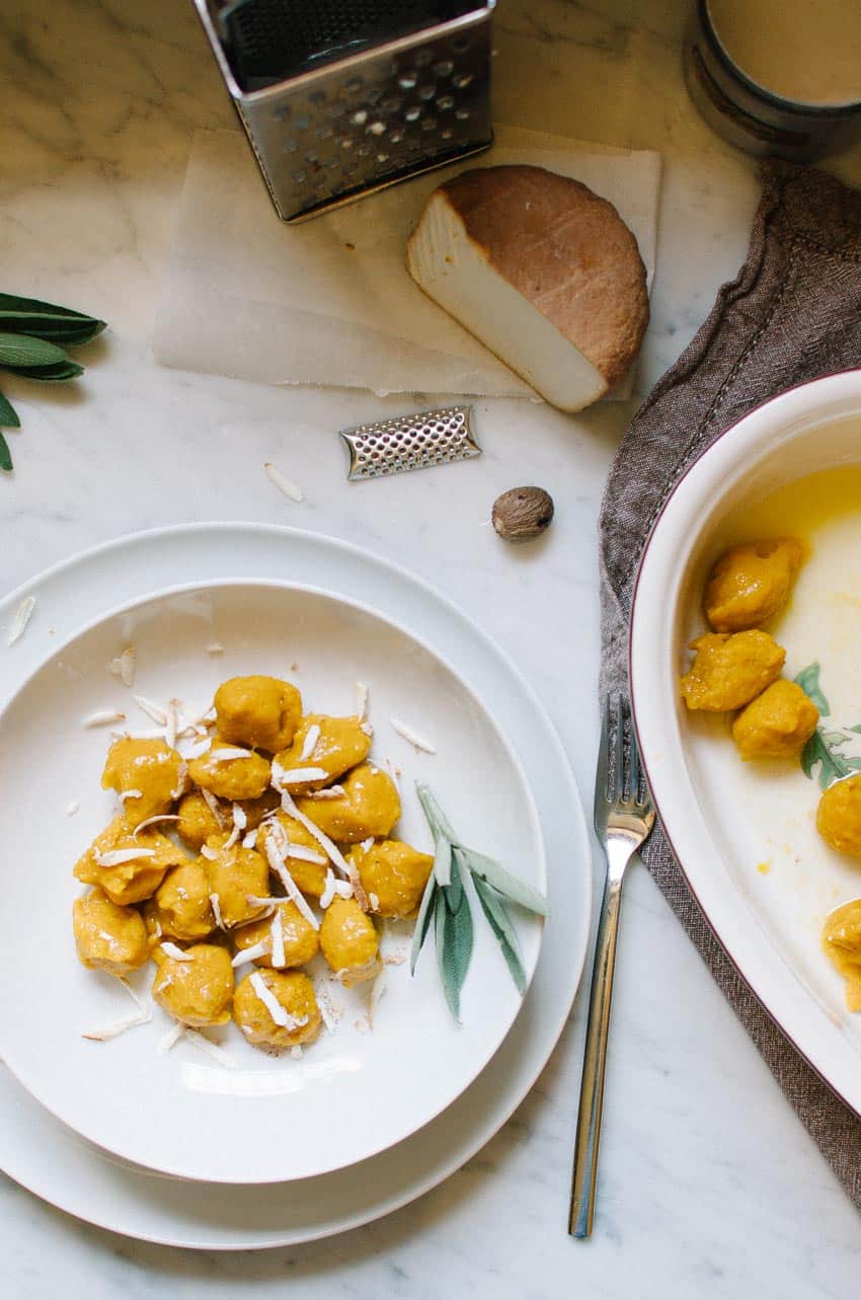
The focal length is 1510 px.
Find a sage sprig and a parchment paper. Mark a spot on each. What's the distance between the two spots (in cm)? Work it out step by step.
Sage sprig: at (459, 906), depth ≈ 54.6 cm
Parchment paper: at (348, 275), depth ≈ 58.4 cm
Difference in the image plane ≈ 24.2 cm
Depth difference = 58.4 - 54.6 = 3.8 cm
Total distance = √(difference in the image plane² + depth difference²) = √(24.2² + 3.8²) = 24.5 cm
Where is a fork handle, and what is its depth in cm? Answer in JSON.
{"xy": [594, 1061], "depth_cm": 56.8}
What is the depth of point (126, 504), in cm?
58.2
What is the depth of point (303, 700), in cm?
57.7
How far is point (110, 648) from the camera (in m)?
0.557
